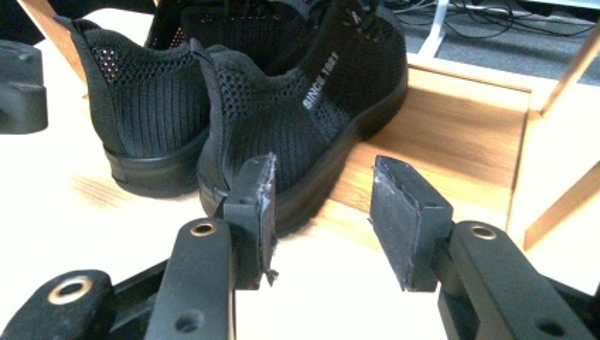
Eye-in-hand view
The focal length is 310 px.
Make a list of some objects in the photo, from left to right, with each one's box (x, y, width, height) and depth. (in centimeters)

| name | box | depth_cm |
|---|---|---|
| black shoe | [57, 17, 152, 180] | 20.1 |
| black shoe | [191, 0, 217, 237] | 21.7 |

